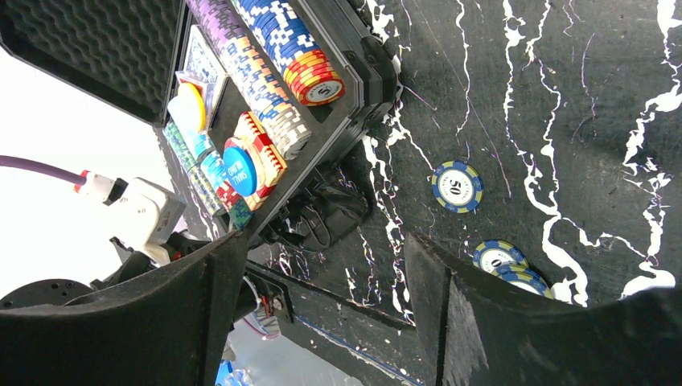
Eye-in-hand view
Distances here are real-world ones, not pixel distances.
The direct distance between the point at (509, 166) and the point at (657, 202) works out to 76 mm.
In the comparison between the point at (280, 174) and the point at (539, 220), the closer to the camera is the point at (539, 220).
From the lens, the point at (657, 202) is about 179 mm away.
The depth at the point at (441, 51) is 232 mm.
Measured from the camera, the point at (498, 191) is 238 mm away.
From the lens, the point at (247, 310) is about 561 mm away.
